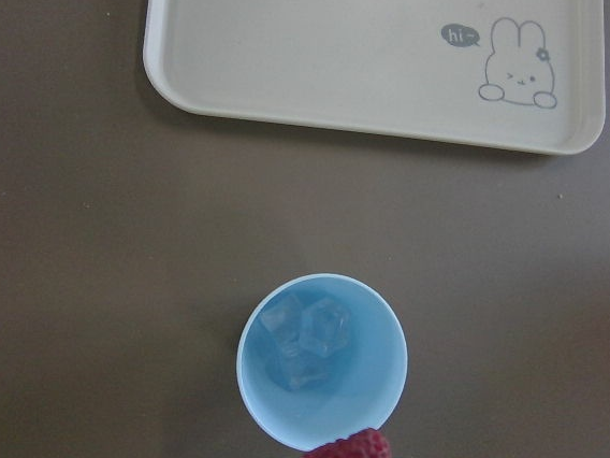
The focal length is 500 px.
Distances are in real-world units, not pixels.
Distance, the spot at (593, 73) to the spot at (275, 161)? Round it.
~23 cm
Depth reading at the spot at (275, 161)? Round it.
~31 cm
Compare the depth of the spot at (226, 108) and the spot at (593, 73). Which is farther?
The spot at (593, 73)
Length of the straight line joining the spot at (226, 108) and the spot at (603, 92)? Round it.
~26 cm
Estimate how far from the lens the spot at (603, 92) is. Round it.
~35 cm
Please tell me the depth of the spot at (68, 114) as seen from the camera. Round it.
~28 cm
